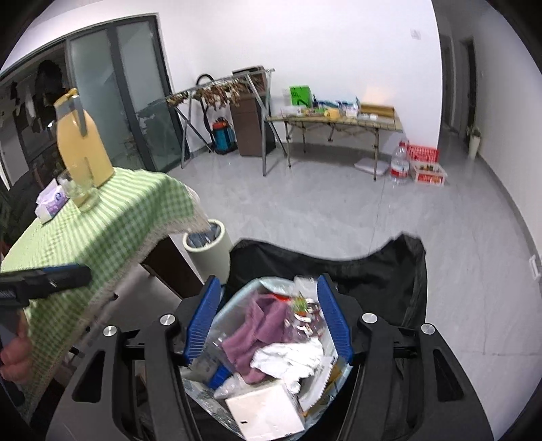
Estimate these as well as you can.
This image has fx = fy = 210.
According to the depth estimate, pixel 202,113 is 2.50 m from the camera.
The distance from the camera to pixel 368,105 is 1.49 m.
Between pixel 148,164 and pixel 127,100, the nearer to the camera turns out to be pixel 127,100.
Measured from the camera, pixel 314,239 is 1.18 m away.
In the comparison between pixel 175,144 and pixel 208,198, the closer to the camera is pixel 208,198.
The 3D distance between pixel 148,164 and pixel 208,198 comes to 1.23 m.
